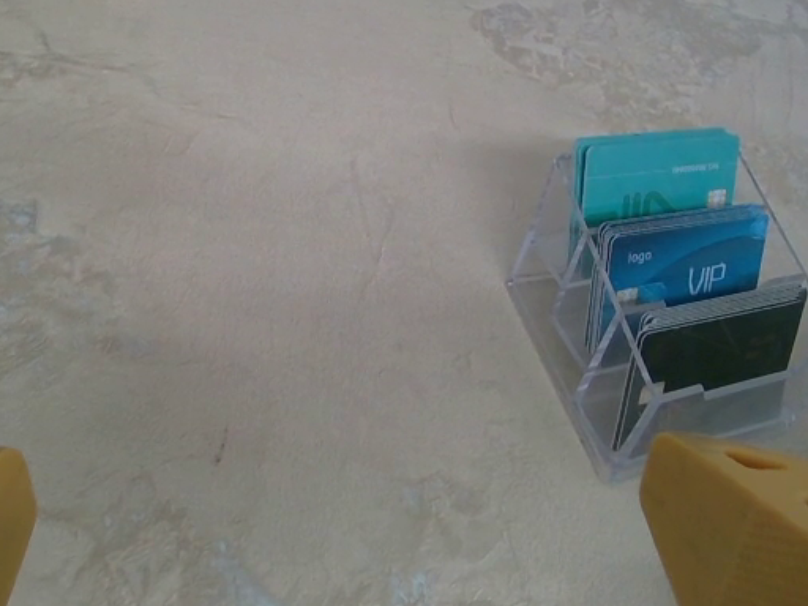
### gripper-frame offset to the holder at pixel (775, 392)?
18.1 centimetres to the right, 9.1 centimetres down, 12.8 centimetres forward

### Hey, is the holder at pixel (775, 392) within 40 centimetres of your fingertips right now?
yes

